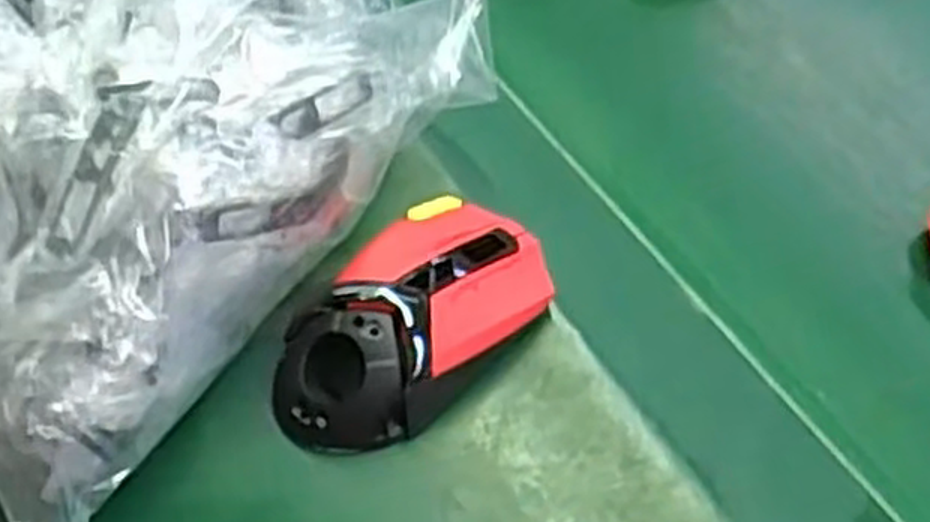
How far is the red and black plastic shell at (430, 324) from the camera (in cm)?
42.5
